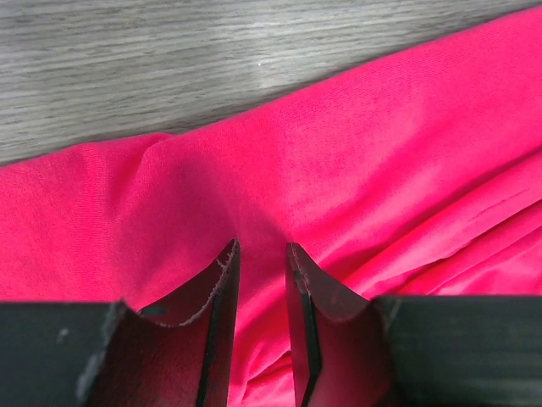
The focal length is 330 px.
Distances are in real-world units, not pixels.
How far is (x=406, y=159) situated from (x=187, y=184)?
100 millimetres

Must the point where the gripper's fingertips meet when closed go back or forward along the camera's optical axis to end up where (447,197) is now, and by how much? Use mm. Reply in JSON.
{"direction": "forward", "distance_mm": 24}

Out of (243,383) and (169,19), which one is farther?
(243,383)

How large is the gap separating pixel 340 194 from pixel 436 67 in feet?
0.229

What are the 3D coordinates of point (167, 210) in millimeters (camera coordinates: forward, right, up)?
(133, -42, -2)

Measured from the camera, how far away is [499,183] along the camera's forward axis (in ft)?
0.583

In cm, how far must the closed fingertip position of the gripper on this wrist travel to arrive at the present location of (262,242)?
0.2

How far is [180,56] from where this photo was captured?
119 mm

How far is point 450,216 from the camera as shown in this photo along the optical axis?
17.3 cm

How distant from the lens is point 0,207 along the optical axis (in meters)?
0.118

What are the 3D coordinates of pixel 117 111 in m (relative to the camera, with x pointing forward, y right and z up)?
(0.119, -0.056, 0.034)

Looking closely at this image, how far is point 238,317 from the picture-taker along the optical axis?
160 millimetres

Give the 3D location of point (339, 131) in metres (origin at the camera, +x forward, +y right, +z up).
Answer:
(0.142, 0.029, 0.031)

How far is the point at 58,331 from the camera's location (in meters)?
0.032

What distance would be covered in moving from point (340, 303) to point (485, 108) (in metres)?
0.139

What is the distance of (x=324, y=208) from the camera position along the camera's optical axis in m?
0.152

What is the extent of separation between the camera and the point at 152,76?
0.118 meters

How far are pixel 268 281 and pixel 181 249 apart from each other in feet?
0.144

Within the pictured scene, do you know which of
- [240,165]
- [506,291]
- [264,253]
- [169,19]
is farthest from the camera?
[506,291]

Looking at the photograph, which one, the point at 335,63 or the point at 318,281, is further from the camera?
the point at 335,63

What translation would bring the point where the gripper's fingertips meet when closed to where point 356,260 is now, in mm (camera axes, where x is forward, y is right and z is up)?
(21, 47, -10)

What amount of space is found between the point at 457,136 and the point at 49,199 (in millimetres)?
178

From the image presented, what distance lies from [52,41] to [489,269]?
24.4 centimetres

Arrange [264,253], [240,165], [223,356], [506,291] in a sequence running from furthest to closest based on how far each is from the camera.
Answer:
[506,291], [264,253], [240,165], [223,356]

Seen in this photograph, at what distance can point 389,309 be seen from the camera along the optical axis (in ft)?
0.118

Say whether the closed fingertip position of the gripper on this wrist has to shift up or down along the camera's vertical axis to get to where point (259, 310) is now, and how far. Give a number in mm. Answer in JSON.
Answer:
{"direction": "down", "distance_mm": 34}

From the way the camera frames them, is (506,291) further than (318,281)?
Yes
